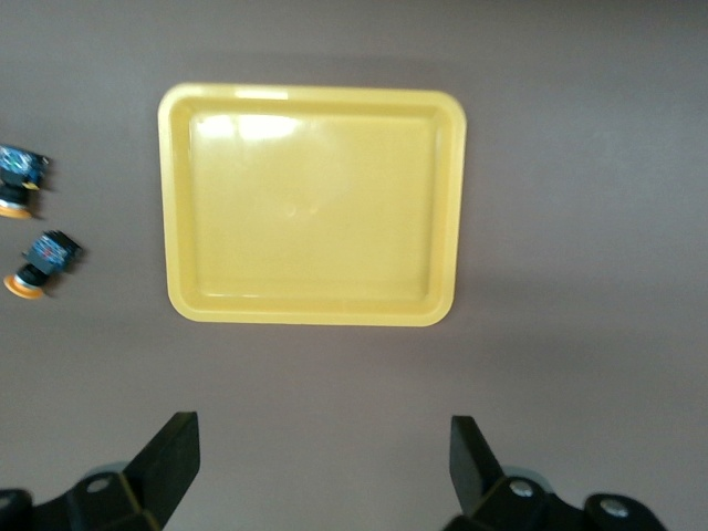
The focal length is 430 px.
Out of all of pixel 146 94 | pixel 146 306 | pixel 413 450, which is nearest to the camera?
pixel 146 94

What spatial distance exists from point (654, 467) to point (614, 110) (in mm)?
473

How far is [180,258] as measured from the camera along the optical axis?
1.619 ft

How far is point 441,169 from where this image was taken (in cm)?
48.9

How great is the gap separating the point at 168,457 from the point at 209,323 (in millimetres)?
425

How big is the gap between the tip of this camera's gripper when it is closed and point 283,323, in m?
0.349

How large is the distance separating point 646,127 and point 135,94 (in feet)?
1.926

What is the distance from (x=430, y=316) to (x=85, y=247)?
423mm

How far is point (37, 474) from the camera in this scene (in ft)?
1.858

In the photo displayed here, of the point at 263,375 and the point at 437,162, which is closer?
the point at 437,162

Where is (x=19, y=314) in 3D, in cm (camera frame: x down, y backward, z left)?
(5.9, -52.6, 41.9)

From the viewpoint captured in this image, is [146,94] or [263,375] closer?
[146,94]

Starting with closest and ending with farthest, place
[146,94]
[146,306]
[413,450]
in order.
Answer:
1. [146,94]
2. [146,306]
3. [413,450]

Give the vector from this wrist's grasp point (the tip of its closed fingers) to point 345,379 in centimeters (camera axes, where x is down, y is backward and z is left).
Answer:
(8.4, -38.2, 0.3)

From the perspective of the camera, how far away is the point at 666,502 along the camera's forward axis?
0.586 m

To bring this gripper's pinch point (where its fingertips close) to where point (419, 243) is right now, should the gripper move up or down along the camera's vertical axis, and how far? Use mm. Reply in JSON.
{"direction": "up", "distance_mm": 88}

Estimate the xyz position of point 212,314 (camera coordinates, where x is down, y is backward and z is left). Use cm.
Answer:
(5.6, -50.3, 16.9)

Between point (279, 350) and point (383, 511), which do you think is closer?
point (279, 350)

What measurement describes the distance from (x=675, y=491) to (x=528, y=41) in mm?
621

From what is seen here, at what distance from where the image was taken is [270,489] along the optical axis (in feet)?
1.887

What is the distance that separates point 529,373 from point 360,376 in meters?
0.217

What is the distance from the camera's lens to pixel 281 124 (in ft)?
1.592

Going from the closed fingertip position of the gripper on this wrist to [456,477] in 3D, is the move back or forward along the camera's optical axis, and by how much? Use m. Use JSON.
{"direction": "back", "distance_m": 0.024}

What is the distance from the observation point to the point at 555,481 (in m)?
0.577

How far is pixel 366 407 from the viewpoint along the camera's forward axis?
55.3 centimetres

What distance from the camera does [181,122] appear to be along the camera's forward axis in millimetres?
473

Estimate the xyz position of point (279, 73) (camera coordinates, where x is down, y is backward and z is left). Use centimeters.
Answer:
(-21.7, -47.7, 8.7)
